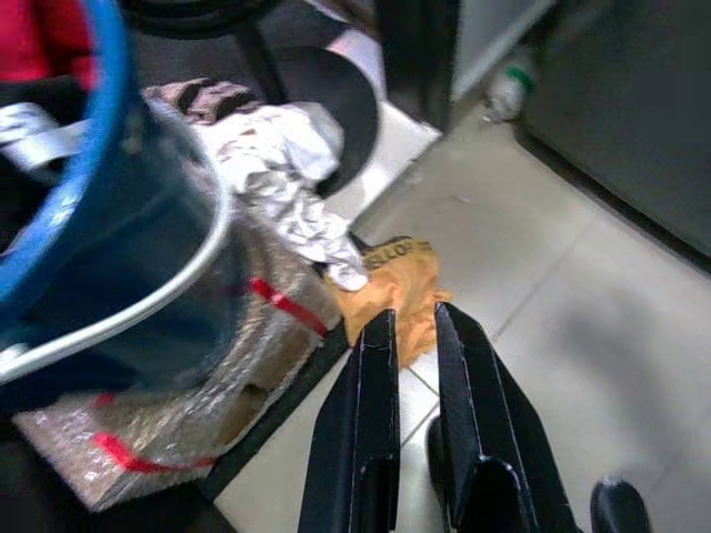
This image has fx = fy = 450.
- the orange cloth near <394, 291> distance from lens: 70.1 cm
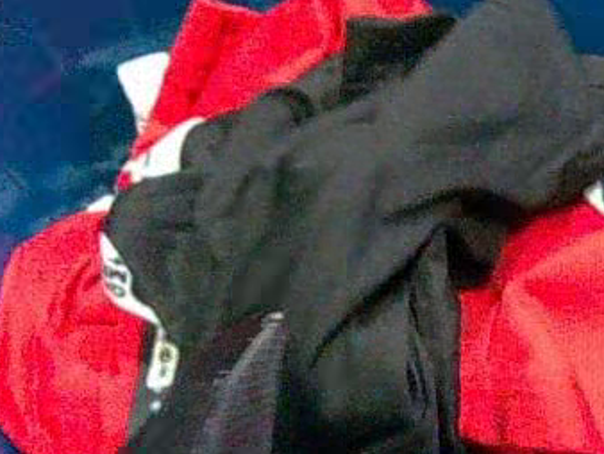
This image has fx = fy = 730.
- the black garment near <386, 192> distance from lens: 19.2 cm
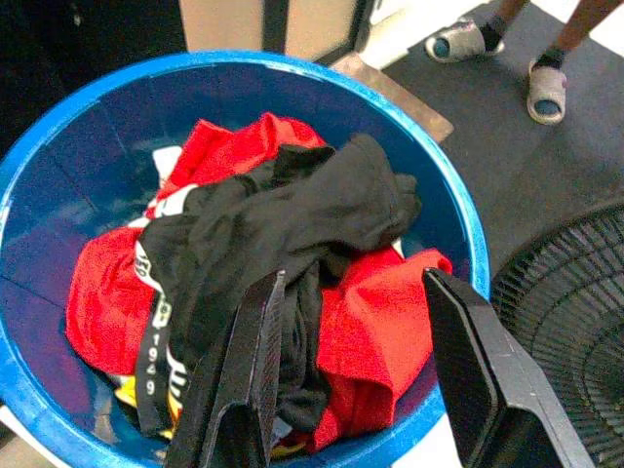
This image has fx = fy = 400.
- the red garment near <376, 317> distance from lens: 23.2 cm
